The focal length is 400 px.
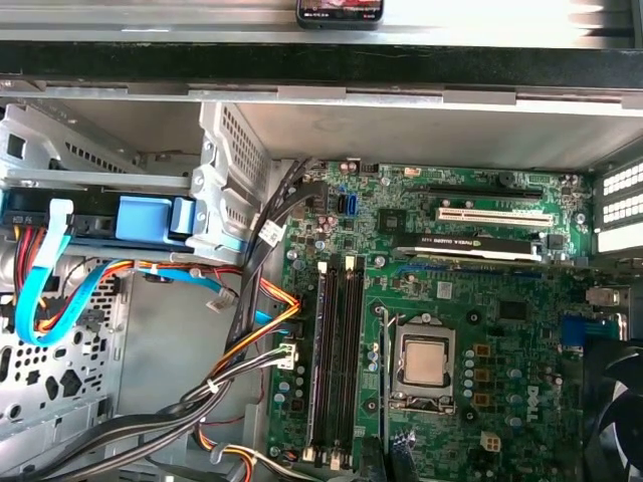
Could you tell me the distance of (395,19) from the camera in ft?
0.84

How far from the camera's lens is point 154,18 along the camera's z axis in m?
0.27

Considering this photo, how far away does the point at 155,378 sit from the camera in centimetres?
28.6

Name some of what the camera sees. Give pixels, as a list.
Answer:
- socket (427, 363)
- rails (337, 363)

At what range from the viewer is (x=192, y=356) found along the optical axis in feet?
0.94
